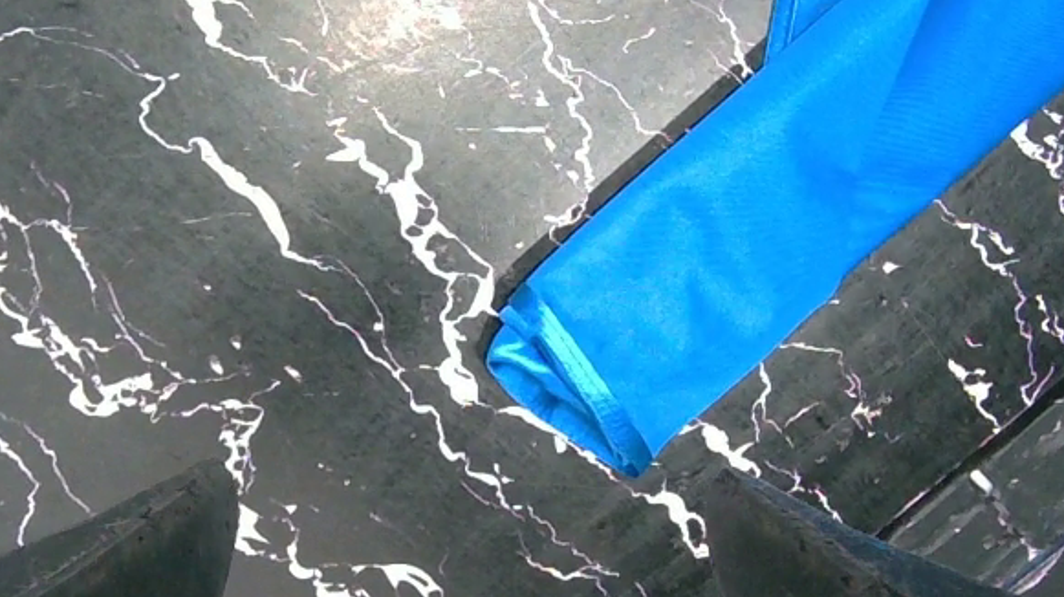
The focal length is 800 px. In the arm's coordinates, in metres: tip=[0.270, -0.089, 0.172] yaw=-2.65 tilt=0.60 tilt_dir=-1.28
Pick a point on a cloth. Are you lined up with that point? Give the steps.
Cloth: at (938, 30)
Going straight down, the gripper lands at: (417, 308)
Error right in the image: about 0.180 m
Error up in the image: about 0.099 m
Image right, in the arm's axes = (cos(yaw), sin(yaw)) = (cos(-2.65), sin(-2.65)) = (-0.882, -0.472)
Image up, in the arm's axes = (-sin(yaw), cos(yaw)) = (0.472, -0.882)
Move = error right * image right + error up * image up = 0.180 * (-0.882, -0.472) + 0.099 * (0.472, -0.882) = (-0.112, -0.172) m
New position = tip + move = (0.270, -0.089) + (-0.112, -0.172) = (0.158, -0.261) m
Length of the move = sqrt((-0.112)^2 + (-0.172)^2) = 0.205 m
Lined up (within 0.02 m)? 0.205 >= 0.02, so no
